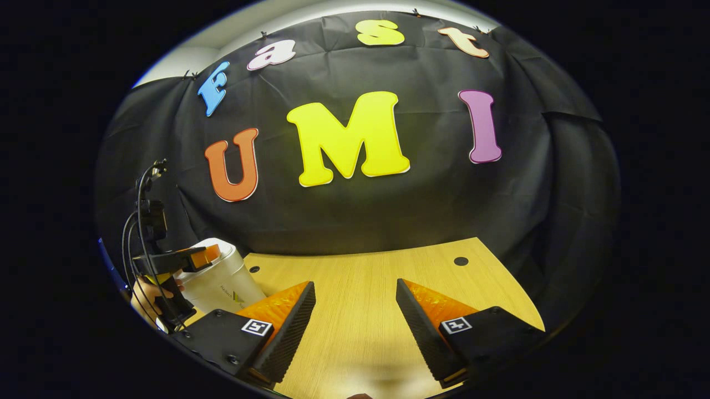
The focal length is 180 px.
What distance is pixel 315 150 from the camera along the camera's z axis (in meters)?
0.553

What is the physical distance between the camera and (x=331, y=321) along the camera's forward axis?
1.279 ft

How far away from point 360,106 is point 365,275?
65.8cm

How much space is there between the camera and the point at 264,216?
0.659 m

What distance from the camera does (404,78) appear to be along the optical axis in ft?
1.441

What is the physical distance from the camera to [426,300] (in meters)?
0.102

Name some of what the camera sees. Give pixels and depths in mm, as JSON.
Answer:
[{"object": "white garbage bin", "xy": [219, 282], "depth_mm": 261}]

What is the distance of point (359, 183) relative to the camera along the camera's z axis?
1.913 feet

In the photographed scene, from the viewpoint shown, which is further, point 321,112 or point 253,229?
point 253,229

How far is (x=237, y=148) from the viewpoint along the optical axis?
0.573 meters

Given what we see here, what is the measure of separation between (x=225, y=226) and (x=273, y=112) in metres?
0.640

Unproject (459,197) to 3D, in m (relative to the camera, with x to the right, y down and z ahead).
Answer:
(0.378, -0.033, 0.574)

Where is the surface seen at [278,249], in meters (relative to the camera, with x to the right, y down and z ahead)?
(-0.356, 0.232, 0.728)

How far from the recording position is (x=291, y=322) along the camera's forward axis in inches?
3.08

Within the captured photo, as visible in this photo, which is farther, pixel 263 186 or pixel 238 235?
pixel 238 235

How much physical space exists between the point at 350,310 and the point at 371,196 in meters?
0.424

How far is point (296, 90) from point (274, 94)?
0.291ft

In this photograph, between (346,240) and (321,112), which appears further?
(346,240)
